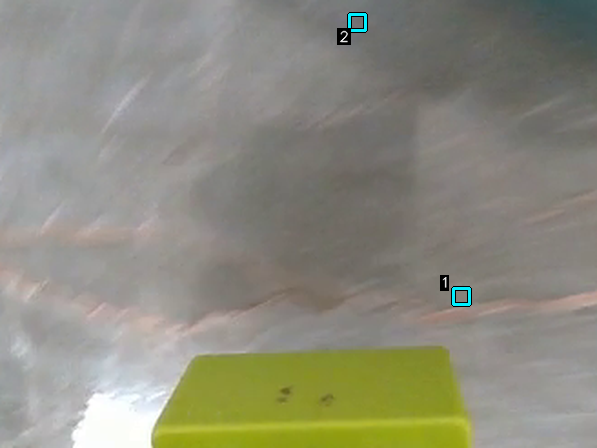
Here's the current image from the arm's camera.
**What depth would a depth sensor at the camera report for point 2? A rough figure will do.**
0.13 m.

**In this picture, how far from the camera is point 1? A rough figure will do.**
0.13 m.

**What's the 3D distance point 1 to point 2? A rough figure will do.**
0.05 m.

